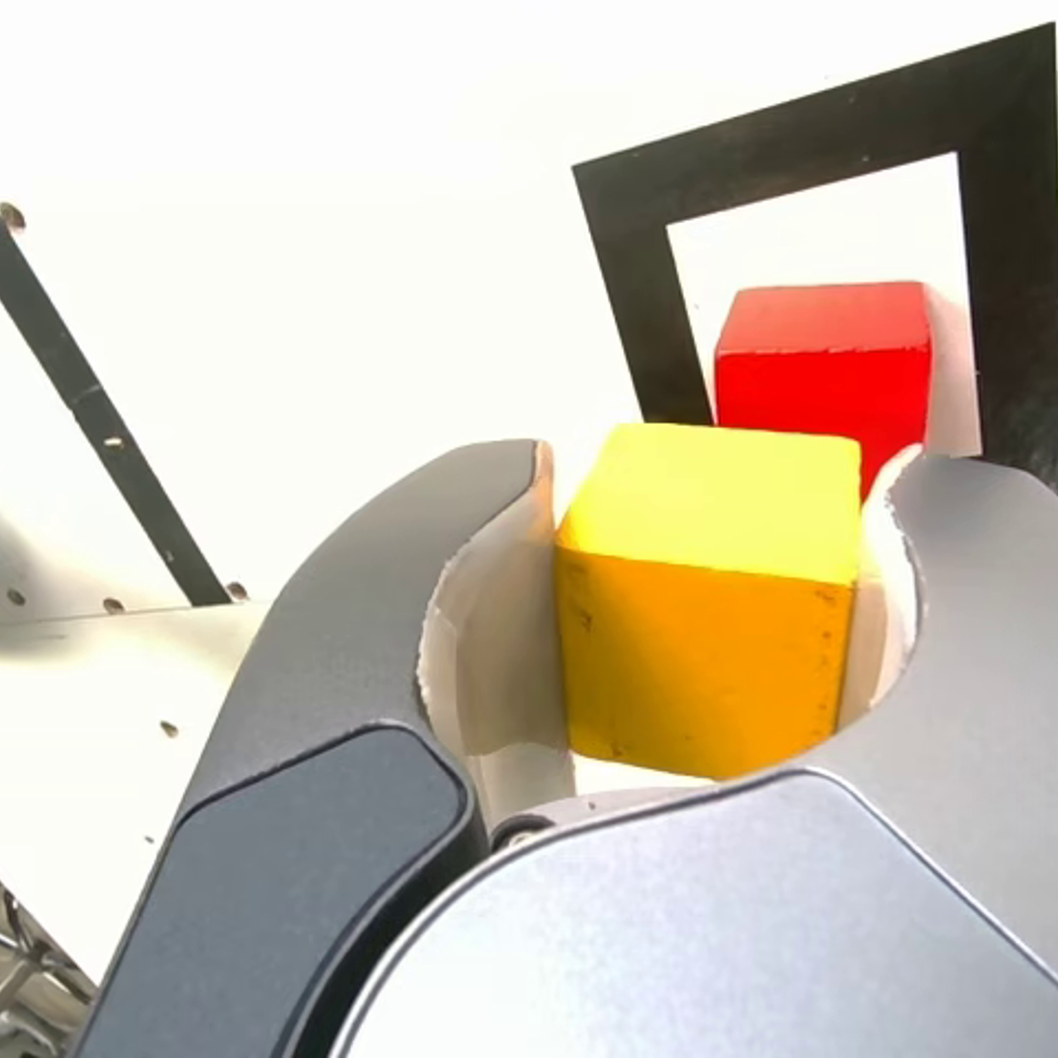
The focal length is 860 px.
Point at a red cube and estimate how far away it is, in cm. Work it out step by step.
Location: (810, 358)
Opposite edges: (717, 391), (929, 391)
Size in the image = 929 − 717 = 212 px
Physical size ≈ 3.9 cm
Depth = focal length × physical size / size in the image = 860 × 3.9 / 212 = 15.8 cm
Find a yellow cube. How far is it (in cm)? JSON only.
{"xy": [702, 662], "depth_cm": 10.6}
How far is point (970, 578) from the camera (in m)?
0.08
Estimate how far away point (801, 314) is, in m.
0.18
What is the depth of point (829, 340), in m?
0.17
